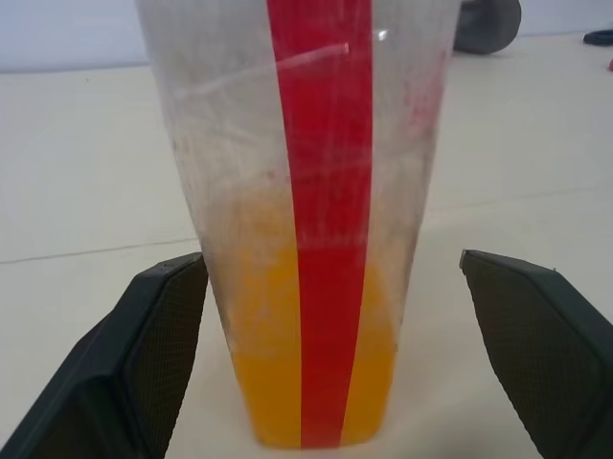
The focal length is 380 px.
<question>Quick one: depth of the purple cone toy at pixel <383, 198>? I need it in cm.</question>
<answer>Purple cone toy not visible.</answer>
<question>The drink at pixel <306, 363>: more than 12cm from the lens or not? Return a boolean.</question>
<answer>False</answer>
